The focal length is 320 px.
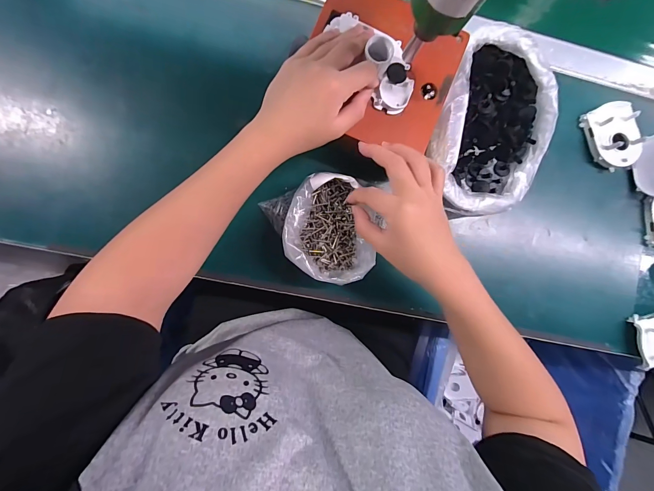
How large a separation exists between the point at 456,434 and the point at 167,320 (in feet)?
1.459

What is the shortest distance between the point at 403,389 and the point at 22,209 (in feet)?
1.484

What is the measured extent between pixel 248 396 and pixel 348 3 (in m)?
0.376

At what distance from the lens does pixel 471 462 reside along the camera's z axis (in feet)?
0.846

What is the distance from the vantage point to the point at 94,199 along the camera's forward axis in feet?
1.184

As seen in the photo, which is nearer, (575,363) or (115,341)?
(115,341)

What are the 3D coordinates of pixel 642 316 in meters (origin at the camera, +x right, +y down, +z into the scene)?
(0.420, 0.095, 0.427)

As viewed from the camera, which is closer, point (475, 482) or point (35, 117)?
point (475, 482)

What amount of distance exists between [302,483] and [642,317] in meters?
0.485

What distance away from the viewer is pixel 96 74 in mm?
358

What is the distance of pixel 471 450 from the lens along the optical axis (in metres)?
0.268

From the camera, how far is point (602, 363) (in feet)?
2.144

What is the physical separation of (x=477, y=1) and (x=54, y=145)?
0.427 m

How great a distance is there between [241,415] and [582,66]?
56.4cm

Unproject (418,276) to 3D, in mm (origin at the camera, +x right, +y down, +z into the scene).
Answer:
(84, 28, 295)

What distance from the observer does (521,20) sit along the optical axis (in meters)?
0.866

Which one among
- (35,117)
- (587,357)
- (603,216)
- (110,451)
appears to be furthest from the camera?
(587,357)

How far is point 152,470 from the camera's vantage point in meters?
0.197

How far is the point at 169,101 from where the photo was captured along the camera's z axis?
363mm

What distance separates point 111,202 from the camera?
14.32 inches

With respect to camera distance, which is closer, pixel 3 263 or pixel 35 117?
pixel 35 117

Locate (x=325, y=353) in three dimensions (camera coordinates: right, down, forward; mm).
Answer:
(-2, 123, 366)

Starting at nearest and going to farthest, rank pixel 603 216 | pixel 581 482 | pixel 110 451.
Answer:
pixel 110 451 → pixel 581 482 → pixel 603 216
